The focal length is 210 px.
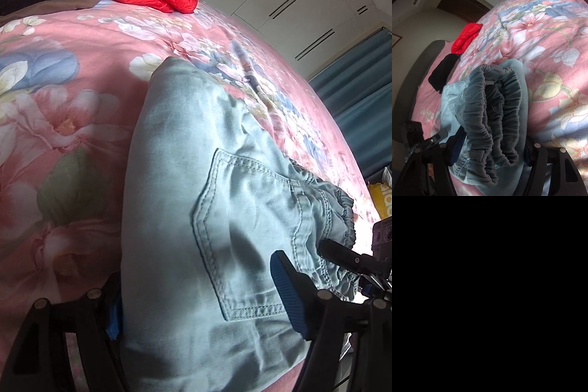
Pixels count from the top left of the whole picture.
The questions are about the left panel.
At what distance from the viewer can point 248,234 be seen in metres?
0.115

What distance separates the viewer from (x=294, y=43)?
6.100 feet

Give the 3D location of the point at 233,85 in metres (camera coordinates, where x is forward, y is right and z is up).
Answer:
(0.285, 0.055, 0.176)

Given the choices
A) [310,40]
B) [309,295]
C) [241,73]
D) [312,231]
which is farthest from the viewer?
[310,40]

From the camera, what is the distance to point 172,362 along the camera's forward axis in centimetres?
6.3

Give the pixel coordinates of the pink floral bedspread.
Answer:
[29, 133]

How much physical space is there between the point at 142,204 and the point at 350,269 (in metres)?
0.171

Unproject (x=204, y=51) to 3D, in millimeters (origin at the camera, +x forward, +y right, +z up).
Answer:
(294, 8, 255)

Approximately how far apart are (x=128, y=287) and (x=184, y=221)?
0.038 meters

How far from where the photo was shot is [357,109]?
1.658 meters

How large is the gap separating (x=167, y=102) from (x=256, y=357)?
154mm

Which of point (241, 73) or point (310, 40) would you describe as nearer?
point (241, 73)

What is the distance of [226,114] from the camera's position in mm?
137

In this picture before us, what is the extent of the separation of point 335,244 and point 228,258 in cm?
11.2

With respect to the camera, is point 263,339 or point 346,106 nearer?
point 263,339

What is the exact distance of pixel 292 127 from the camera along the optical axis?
340 mm

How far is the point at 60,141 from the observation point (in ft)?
0.325

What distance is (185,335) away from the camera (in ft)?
0.234
